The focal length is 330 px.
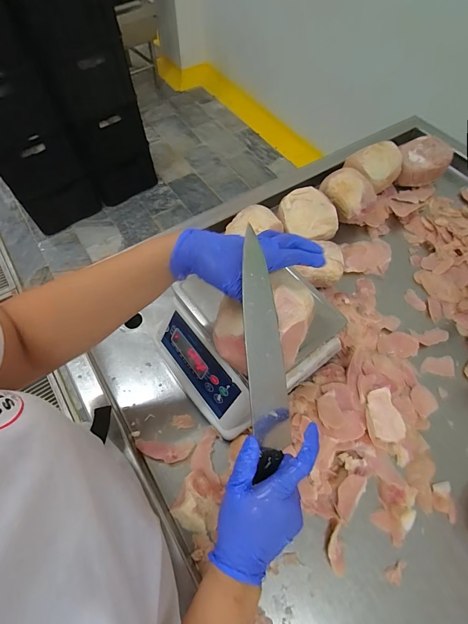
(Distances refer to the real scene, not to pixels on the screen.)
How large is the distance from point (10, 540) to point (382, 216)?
2.706 ft

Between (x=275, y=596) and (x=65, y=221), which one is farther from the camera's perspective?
(x=65, y=221)

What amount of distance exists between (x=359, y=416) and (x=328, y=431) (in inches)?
2.42

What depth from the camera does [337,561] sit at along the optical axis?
1.432 ft

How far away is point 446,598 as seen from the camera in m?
0.432

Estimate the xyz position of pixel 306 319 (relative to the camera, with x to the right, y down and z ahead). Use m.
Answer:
(0.082, 0.008, 0.366)

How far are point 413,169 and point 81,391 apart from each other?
33.27 inches

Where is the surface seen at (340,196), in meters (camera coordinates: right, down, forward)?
(0.227, -0.246, 0.692)

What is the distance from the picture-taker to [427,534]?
1.533 ft

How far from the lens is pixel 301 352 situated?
440mm

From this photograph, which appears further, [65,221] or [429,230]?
[65,221]

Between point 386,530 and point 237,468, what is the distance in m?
0.293

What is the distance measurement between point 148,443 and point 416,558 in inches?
16.23

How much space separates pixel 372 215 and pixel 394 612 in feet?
2.326

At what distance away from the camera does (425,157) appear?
764 mm

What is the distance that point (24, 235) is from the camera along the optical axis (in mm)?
1797

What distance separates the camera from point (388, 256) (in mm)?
695

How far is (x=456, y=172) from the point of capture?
2.654 ft

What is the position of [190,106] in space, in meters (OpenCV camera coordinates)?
(-0.319, -1.513, 2.395)

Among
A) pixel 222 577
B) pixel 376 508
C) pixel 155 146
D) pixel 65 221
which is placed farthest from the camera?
pixel 155 146

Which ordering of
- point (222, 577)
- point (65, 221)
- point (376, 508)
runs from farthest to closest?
point (65, 221), point (376, 508), point (222, 577)

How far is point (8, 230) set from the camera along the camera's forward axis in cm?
181.8

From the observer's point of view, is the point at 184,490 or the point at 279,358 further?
the point at 184,490
